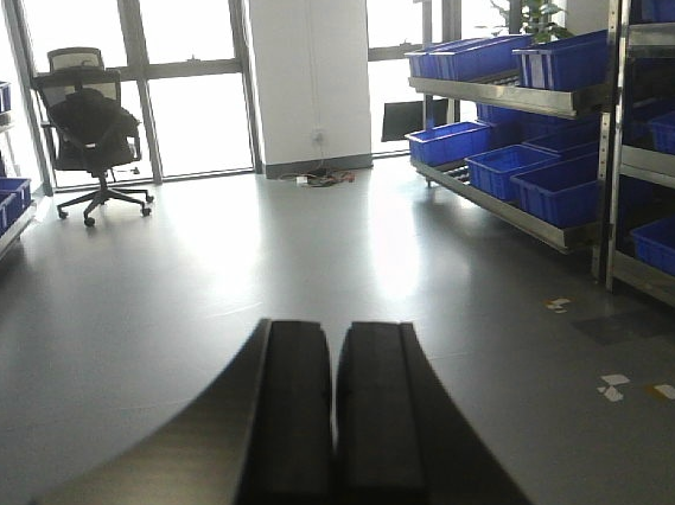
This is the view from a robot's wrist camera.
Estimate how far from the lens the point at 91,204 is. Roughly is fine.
About 379 cm.
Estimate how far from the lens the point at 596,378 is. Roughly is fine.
About 176 cm.
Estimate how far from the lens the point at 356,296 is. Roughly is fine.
About 240 cm.
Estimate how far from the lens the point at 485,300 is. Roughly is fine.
About 230 cm.
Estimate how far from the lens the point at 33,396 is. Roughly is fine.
About 186 cm.
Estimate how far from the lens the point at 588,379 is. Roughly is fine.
About 176 cm.
